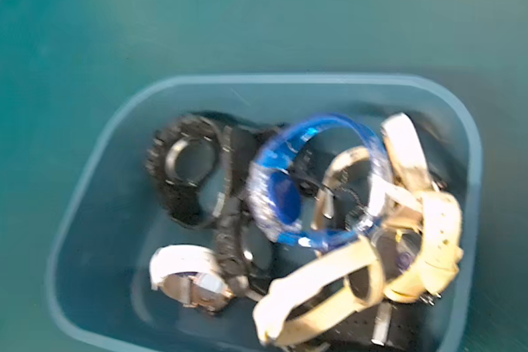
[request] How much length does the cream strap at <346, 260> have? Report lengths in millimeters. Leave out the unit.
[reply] 74
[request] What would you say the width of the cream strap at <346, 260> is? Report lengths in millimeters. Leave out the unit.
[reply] 35
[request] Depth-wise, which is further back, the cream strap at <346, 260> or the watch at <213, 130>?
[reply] watch
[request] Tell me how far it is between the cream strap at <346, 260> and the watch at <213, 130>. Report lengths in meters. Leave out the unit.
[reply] 0.13
